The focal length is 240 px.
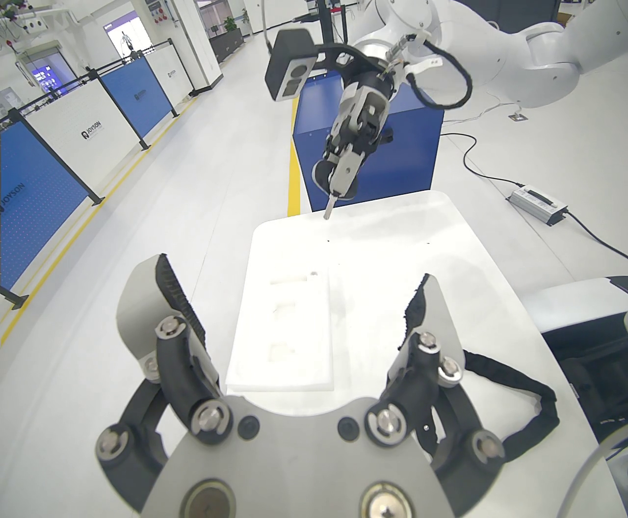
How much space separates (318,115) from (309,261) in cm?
48.9

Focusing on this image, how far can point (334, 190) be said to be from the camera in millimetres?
265

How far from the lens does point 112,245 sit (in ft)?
6.92

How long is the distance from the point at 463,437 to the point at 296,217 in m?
0.74

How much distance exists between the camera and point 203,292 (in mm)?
1477

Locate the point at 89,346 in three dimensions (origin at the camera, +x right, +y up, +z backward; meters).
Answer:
(-1.342, -0.525, -1.412)

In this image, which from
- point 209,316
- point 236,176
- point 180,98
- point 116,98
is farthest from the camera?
point 180,98

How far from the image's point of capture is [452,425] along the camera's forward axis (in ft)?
0.23

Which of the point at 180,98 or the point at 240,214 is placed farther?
the point at 180,98

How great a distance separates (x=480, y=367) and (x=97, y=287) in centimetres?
234.1

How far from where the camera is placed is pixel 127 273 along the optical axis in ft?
5.86

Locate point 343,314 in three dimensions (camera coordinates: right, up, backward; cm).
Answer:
(9.3, -11.1, -51.5)

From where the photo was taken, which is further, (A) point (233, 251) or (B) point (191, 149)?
(B) point (191, 149)

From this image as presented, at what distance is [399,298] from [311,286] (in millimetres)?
193

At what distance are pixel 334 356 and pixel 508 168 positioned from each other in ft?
6.22

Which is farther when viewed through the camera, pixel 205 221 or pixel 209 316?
pixel 205 221

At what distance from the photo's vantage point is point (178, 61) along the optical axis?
4.69m

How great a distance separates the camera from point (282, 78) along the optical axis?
0.23 meters

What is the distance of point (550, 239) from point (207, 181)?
2.71m

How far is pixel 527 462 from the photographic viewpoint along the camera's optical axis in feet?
0.95

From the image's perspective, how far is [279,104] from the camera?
338.9 centimetres

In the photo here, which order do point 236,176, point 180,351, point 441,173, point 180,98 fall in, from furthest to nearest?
point 180,98 → point 236,176 → point 441,173 → point 180,351

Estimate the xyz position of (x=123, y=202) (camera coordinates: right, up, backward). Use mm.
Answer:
(-2037, 702, -2619)
